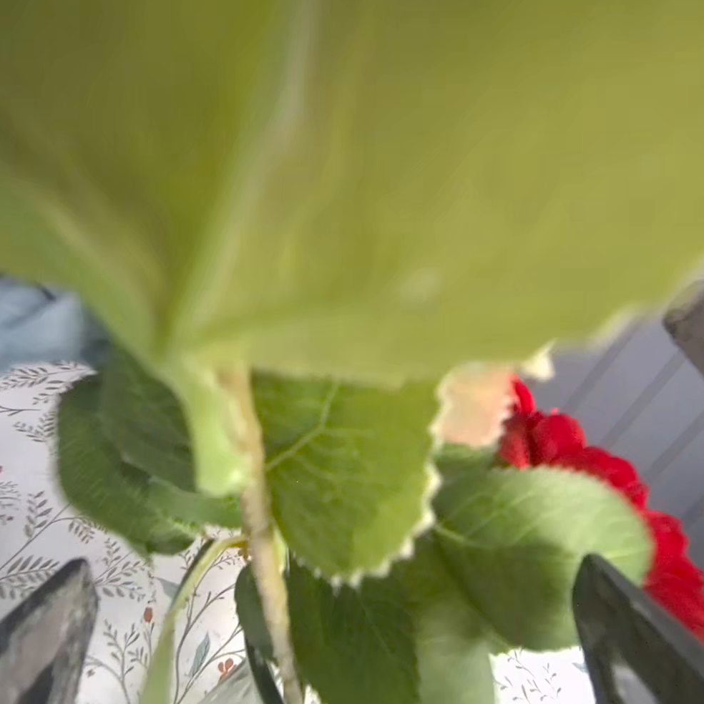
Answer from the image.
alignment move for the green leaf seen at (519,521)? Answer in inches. You'd go 1.6 inches to the right and 0.2 inches up.
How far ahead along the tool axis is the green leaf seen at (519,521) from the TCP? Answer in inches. 0.4 inches more.
